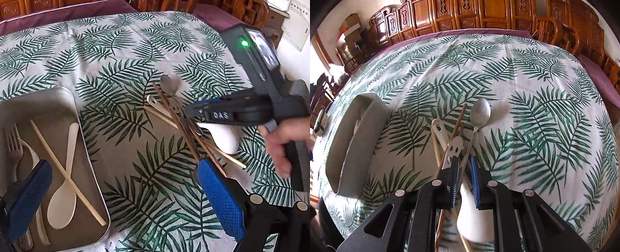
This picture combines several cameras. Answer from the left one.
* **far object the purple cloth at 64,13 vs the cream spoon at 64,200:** the purple cloth
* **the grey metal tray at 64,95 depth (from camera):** 24.1 centimetres
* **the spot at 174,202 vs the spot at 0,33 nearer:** the spot at 174,202
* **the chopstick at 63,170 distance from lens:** 21.2 centimetres
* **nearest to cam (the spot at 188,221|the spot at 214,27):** the spot at 188,221
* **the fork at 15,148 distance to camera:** 21.4 centimetres
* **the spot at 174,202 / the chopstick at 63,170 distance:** 14.4 centimetres
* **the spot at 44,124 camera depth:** 25.0 centimetres
